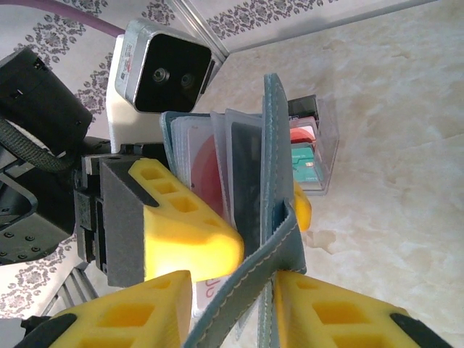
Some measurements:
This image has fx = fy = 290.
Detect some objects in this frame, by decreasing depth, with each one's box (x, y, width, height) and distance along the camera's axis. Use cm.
teal card: [291, 143, 28, 40], 37.7 cm
clear plastic box: [289, 95, 50, 100], 37.2 cm

